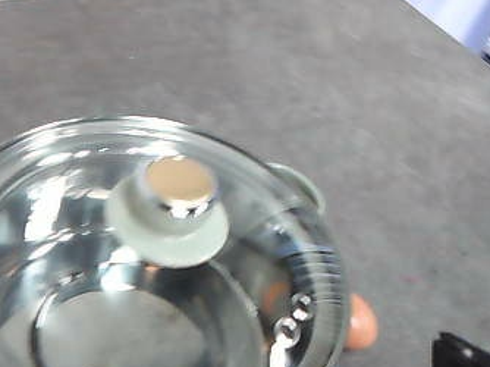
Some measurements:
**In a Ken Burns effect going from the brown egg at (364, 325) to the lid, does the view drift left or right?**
left

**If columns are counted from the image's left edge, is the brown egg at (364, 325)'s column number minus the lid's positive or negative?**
positive

